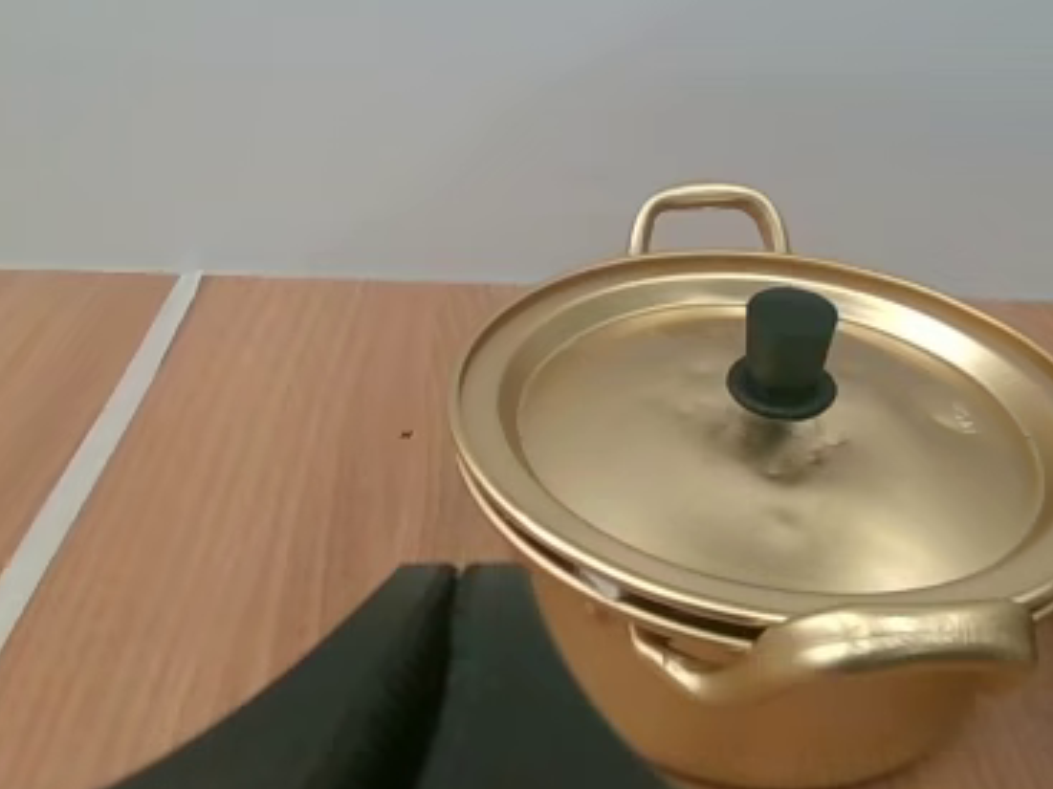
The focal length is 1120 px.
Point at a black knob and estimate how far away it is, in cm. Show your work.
Pixel: (781, 383)
Edge pixels: (783, 288), (783, 420)
Apparent span = 420 - 288 = 132 px
Real span ≈ 3.3 cm
Depth = focal length · real span / apparent span = 1120 · 3.3 / 132 = 28.0 cm
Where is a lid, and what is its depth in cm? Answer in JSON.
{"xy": [770, 437], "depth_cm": 27.1}
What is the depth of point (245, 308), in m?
0.468
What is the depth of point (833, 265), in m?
0.355
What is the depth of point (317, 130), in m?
0.459
